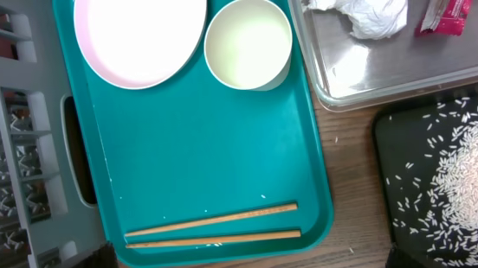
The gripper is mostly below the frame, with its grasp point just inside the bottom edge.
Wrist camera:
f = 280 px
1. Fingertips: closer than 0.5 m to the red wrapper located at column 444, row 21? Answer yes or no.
yes
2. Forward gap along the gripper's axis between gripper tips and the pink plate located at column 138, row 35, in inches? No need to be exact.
Roughly 12 in ahead of the tips.
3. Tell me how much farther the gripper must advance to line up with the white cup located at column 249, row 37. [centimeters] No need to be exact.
Roughly 19 cm.
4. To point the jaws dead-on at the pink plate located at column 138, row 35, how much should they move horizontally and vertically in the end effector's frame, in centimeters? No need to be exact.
Move the gripper 14 cm to the left and 6 cm up.
